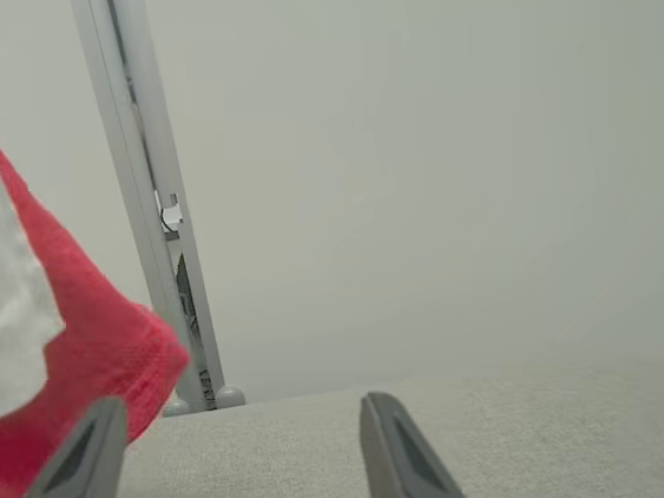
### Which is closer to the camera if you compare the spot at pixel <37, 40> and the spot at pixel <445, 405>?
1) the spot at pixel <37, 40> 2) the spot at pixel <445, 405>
2

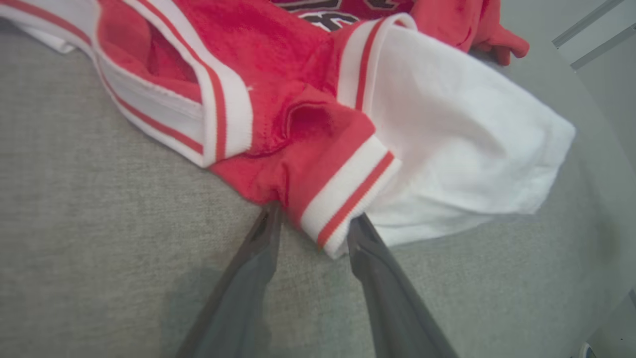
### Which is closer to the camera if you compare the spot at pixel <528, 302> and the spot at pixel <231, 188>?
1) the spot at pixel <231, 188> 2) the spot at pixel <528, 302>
1

